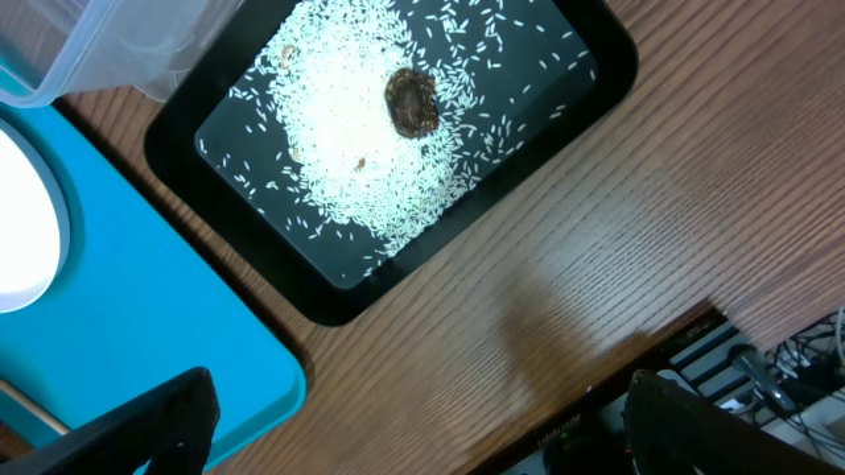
1. how far ahead along the gripper direction is the white bowl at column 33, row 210
Around 9.7 inches forward.
2. how far ahead along the gripper direction is the grain-strewn black tray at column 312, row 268
Around 9.0 inches forward.
3. left or right of the jaws: the white bowl
It's left for the white bowl.
4. Determine if the grain-strewn black tray is positioned left of the end effector. Answer yes or no.
Yes
